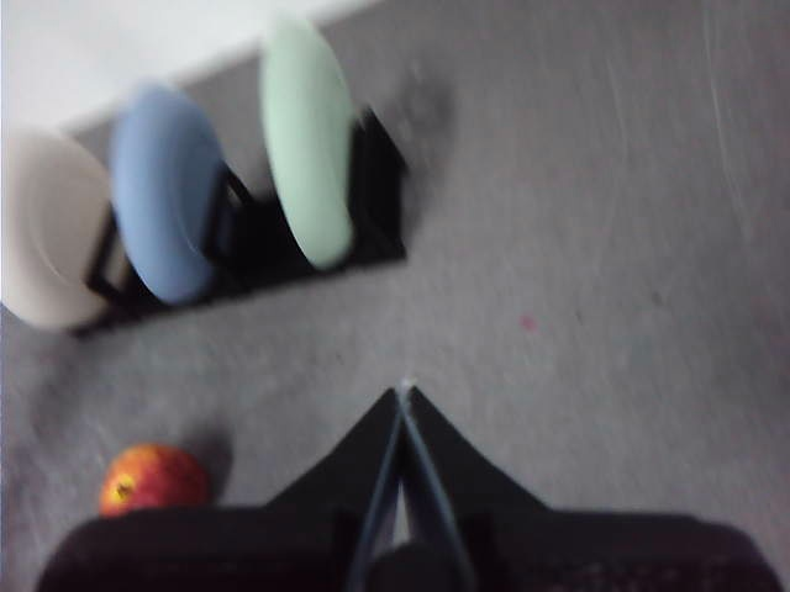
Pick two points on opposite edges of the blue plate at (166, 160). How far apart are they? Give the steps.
Physical span: about 17.2 cm
Edge pixels: (167, 89), (167, 302)
Span in the image = 302 - 89 = 213 px
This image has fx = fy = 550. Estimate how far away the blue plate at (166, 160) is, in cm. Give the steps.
Depth = focal length * physical span / span in the image = 550 * 17.2 / 213 = 44.4 cm
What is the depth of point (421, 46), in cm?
60.7
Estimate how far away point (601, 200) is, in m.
0.431
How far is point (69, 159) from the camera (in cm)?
52.9
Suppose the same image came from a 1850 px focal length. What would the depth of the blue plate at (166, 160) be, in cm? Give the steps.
Depth = focal length * physical span / span in the image = 1850 * 17.2 / 213 = 149.4 cm
